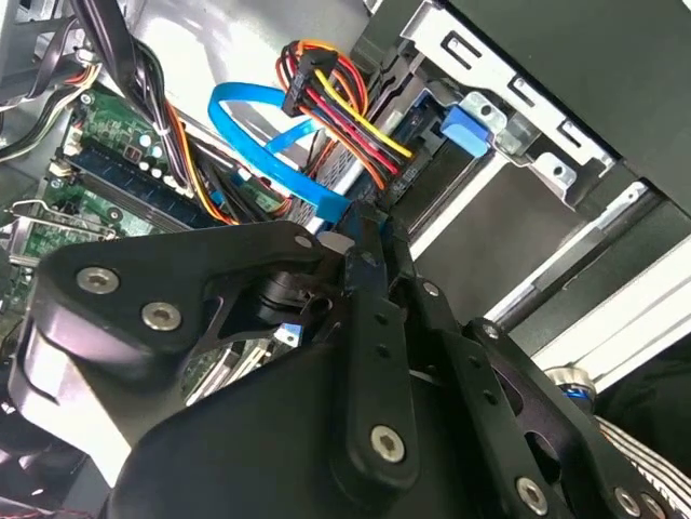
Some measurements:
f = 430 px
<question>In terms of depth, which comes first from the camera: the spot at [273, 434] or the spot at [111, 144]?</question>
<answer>spot at [273, 434]</answer>
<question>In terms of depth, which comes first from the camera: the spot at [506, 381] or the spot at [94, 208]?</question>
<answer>spot at [506, 381]</answer>
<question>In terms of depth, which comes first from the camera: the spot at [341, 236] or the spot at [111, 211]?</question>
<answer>spot at [341, 236]</answer>
